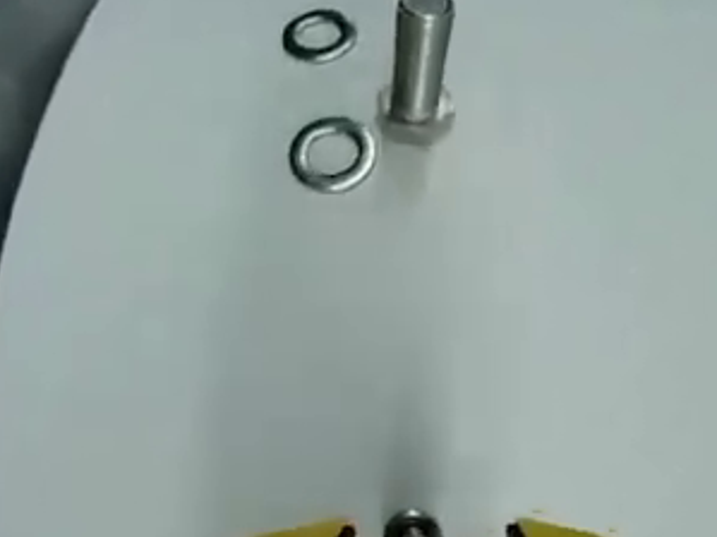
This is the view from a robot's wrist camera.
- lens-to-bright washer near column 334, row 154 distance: 21 centimetres
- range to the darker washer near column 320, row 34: 23 centimetres
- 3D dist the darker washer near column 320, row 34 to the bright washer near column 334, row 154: 7 centimetres
